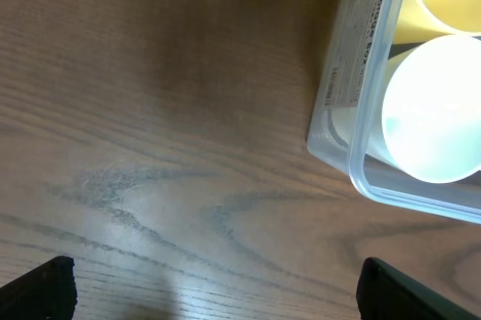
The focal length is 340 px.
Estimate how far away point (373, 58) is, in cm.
16.5
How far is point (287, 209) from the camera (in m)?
0.269
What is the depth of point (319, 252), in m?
0.277
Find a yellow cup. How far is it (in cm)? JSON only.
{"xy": [470, 4], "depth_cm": 19.3}
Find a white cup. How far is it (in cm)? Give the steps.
Location: (445, 109)
Endpoints: (441, 37), (452, 181)
Span in the image = sqrt((452 - 441)^2 + (181 - 37)^2) = 144 px
True span ≈ 7.6 cm
Depth = focal length * true span / span in the image = 340 * 7.6 / 144 = 17.9 cm
